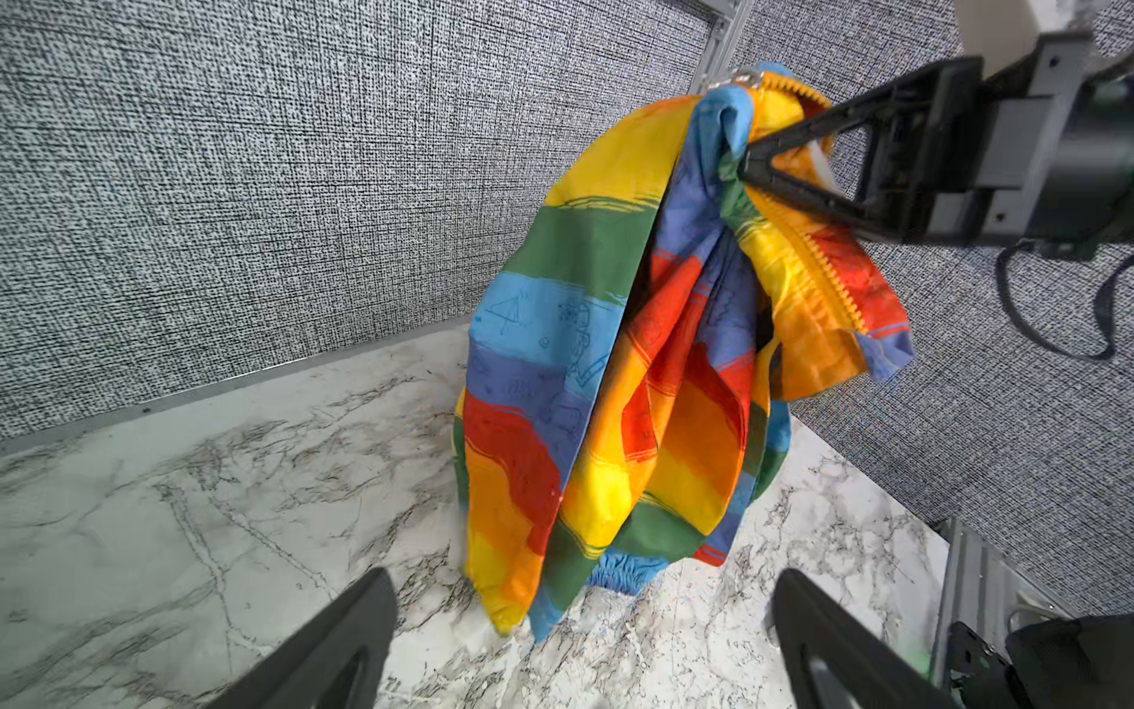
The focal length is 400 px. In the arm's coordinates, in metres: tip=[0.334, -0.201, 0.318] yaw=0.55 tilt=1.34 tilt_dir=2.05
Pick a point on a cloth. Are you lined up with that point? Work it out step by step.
Cloth: pixel (679, 306)
Where the gripper would land if lowered vertically: below the image
Error right in the image: about 0.059 m
Error up in the image: about 0.138 m
Image right, in the arm's axes = (cos(yaw), sin(yaw)) = (cos(0.55), sin(0.55)) = (0.853, 0.523)
Image up, in the arm's axes = (-sin(yaw), cos(yaw)) = (-0.523, 0.853)
Move = error right * image right + error up * image up = 0.059 * (0.853, 0.523) + 0.138 * (-0.523, 0.853) = (-0.022, 0.149) m
Goal = tip + move = (0.334, -0.201) + (-0.022, 0.149) = (0.312, -0.052) m
Length of the move = sqrt((-0.022)^2 + 0.149^2) = 0.151 m
Lined up (within 0.02 m)? 0.151 >= 0.02, so no
